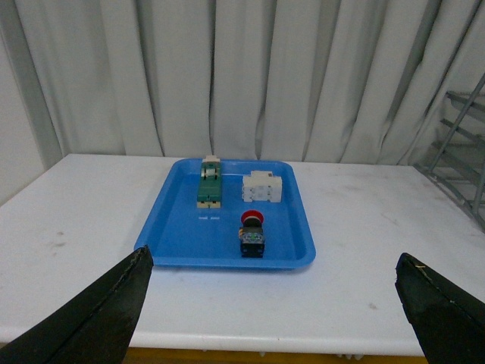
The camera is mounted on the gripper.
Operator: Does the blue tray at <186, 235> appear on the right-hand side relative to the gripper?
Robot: No
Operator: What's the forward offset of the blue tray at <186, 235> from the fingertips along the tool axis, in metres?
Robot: Roughly 0.322 m
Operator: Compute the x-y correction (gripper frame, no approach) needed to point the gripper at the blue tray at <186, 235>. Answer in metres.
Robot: Left by 0.103 m / down by 0.256 m
